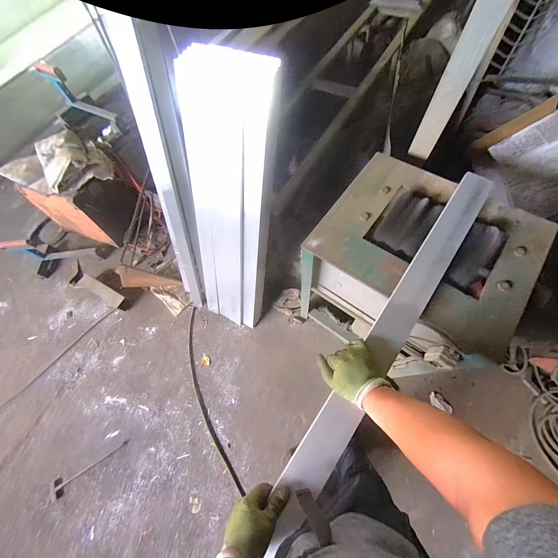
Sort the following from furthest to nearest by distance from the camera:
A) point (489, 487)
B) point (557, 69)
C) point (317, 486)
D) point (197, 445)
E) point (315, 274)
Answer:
point (557, 69) > point (197, 445) > point (315, 274) > point (317, 486) > point (489, 487)

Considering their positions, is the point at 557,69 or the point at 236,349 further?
the point at 557,69

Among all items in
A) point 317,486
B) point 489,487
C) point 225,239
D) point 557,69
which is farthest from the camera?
point 557,69

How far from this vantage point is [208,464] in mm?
1185

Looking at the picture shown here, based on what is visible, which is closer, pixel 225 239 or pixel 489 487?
pixel 489 487

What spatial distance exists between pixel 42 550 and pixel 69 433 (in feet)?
1.495

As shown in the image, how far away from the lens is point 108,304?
1.545 metres

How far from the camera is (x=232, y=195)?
3.037ft

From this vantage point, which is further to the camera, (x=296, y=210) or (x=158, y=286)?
(x=158, y=286)

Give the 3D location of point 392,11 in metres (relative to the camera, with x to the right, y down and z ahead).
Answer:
(0.791, -1.866, 1.678)

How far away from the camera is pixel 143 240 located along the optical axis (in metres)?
1.741

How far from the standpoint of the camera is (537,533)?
0.652 ft

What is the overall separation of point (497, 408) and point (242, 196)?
1514 millimetres

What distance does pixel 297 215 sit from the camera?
4.262ft

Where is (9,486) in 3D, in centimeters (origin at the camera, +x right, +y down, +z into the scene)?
(-133.0, 102.6, 118.9)

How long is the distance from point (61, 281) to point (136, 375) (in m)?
0.899

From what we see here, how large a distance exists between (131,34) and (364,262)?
974 mm

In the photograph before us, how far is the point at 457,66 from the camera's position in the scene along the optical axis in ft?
2.305

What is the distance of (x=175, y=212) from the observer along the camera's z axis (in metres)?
1.085

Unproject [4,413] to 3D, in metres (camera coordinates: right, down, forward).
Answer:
(-1.499, 0.731, 1.313)

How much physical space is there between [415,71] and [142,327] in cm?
274.5

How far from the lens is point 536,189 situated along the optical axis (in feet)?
3.788

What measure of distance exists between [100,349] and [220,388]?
0.764 metres
